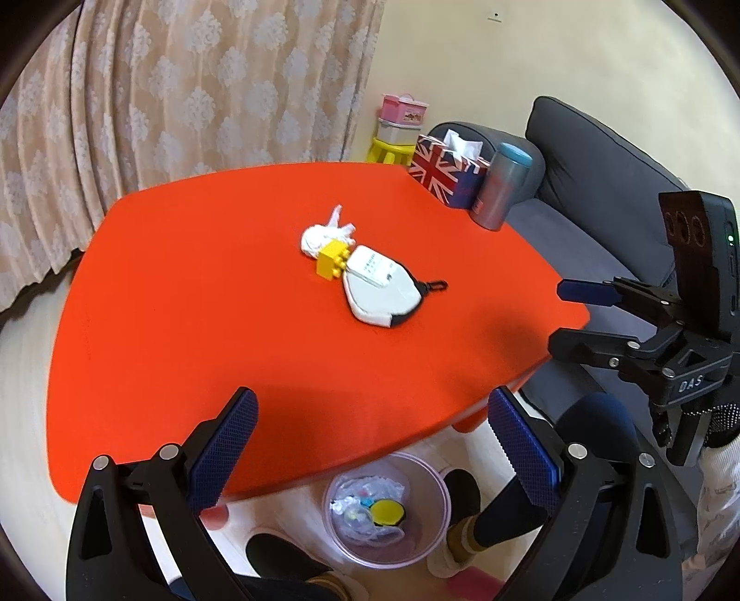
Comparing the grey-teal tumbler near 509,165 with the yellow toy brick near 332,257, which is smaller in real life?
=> yellow toy brick
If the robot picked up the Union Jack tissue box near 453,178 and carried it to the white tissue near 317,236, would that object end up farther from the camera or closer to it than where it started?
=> closer
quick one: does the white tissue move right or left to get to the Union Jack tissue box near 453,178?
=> right
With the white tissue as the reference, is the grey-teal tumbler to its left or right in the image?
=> right
